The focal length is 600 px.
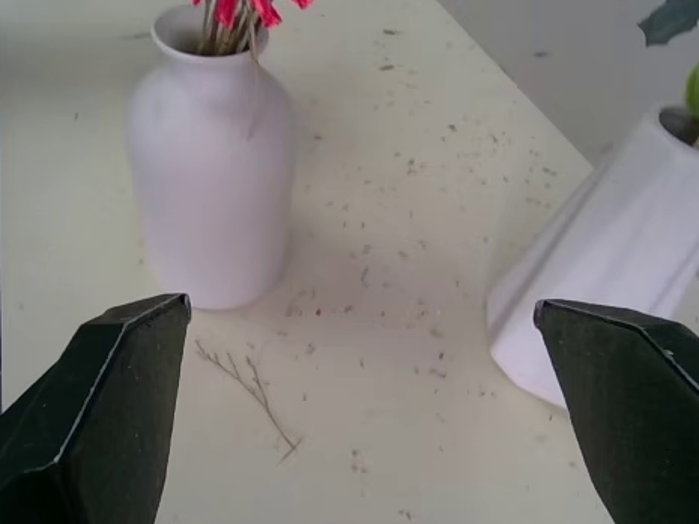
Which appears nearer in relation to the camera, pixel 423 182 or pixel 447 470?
pixel 447 470

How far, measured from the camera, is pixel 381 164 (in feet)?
1.377

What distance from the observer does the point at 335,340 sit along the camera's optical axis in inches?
12.52

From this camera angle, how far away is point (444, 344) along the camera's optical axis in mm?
328

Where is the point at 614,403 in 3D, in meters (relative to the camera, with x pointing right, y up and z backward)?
(0.037, -0.020, -0.084)

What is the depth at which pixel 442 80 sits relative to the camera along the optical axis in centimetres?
51.3

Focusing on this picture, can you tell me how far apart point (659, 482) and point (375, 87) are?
44.5cm

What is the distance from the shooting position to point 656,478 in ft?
0.246

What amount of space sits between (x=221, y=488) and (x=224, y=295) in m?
0.096

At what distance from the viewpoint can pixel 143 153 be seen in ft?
0.800

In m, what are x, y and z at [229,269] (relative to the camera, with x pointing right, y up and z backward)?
(-0.060, -0.004, -0.293)

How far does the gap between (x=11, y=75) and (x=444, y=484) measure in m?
0.402

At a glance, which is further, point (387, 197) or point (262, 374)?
point (387, 197)

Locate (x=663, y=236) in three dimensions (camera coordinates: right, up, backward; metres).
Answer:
(0.124, 0.010, -0.241)

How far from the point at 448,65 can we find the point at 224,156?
1.128 feet

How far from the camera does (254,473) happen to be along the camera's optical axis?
0.874 ft

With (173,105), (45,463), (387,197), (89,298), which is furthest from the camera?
(387,197)

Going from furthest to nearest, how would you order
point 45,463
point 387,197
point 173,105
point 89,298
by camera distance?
point 387,197, point 89,298, point 173,105, point 45,463

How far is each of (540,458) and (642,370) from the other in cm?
23.4

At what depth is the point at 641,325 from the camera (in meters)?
0.081

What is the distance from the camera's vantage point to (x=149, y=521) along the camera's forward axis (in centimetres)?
7.9

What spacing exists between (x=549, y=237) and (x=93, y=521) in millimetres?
260

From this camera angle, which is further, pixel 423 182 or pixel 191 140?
pixel 423 182
